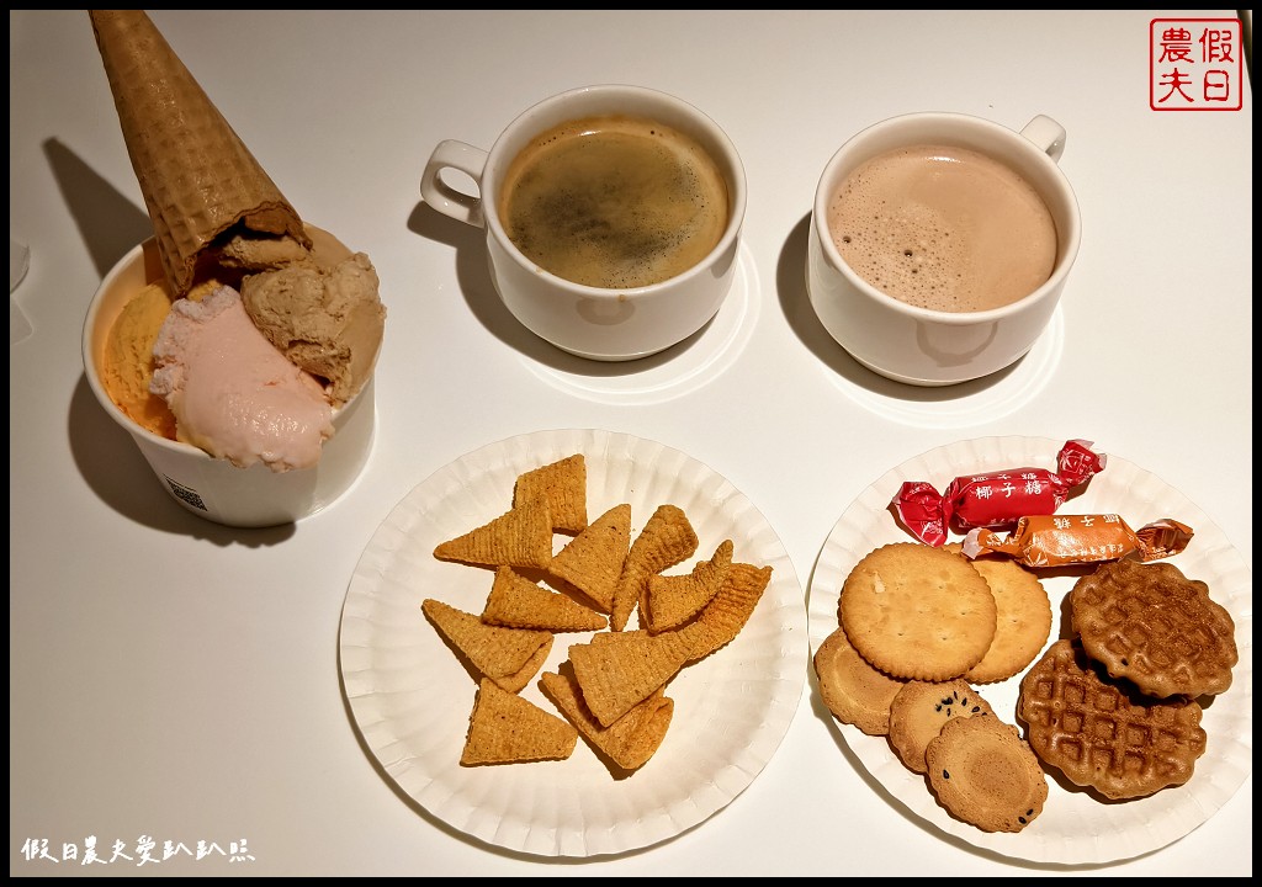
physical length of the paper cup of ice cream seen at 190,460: 10.2 cm
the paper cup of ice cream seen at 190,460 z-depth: 57.1 cm
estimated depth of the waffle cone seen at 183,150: 56.3 cm
